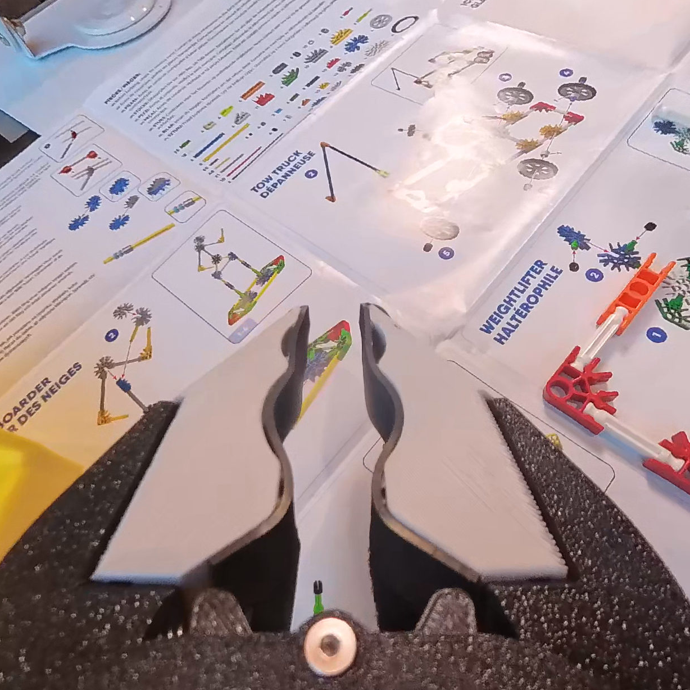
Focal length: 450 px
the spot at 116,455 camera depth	8.1 centimeters
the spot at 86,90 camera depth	31.6 centimeters
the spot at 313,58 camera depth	29.5 centimeters
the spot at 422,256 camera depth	20.9 centimeters
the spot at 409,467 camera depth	8.0 centimeters
